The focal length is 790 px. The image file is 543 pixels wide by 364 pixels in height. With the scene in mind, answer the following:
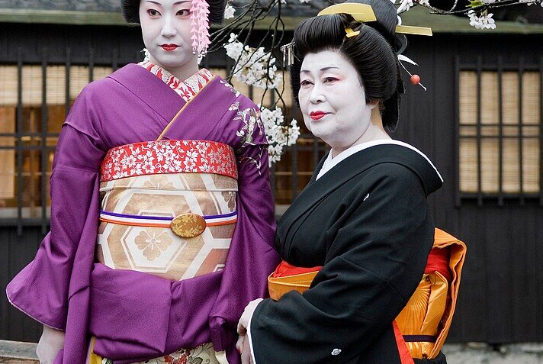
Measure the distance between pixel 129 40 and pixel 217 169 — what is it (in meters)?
3.89

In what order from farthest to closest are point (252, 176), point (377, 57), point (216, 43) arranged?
1. point (216, 43)
2. point (252, 176)
3. point (377, 57)

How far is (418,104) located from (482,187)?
904 mm

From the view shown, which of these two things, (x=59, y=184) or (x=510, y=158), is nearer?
(x=59, y=184)

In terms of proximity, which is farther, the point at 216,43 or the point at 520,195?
the point at 520,195

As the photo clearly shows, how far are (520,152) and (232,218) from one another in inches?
189

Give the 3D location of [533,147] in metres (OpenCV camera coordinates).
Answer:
(2.26, -0.30, 6.84)

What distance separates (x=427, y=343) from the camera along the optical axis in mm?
2118

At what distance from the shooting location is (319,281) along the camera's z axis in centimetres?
206

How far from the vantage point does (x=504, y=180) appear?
6812 millimetres

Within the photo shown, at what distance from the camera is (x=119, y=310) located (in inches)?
92.9

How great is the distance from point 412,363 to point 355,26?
907 millimetres

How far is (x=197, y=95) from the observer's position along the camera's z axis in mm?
2511

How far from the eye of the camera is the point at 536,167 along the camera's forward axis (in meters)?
6.84

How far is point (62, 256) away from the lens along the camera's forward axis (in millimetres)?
2421

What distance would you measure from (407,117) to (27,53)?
312cm

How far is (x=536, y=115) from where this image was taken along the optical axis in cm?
682

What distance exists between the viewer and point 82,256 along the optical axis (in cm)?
241

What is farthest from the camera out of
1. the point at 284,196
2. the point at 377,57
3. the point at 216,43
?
the point at 284,196

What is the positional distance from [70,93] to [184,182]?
154 inches

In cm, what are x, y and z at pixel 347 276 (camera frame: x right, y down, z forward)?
(19, 24, 199)

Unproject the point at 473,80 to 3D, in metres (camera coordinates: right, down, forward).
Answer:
(1.72, -0.86, 6.71)
